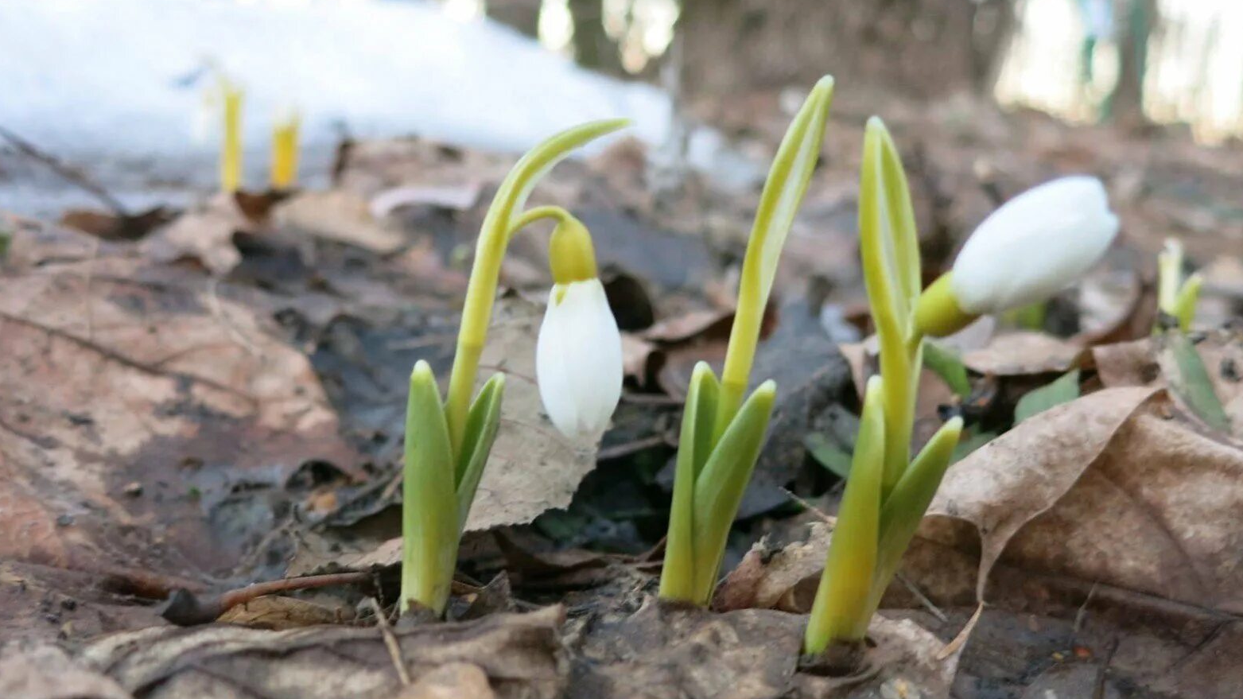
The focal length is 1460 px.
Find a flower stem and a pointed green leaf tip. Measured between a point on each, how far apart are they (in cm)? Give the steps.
Flower stem: pixel (496, 254), depth ≈ 23.3 cm
Pointed green leaf tip: pixel (771, 238), depth ≈ 23.7 cm
Gap across the image ≈ 4.4 cm
Depth gap = 23.7 − 23.3 = 0.4 cm
Straight-line distance = √(gap across the image² + depth gap²) = √(4.4² + 0.4²) = 4.4 cm
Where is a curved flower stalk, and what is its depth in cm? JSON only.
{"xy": [722, 400], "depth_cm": 23.9}
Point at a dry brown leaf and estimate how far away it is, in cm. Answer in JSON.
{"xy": [1021, 476], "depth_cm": 25.6}
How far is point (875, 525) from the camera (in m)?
0.222
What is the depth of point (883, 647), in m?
0.234
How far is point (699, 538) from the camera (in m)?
0.237
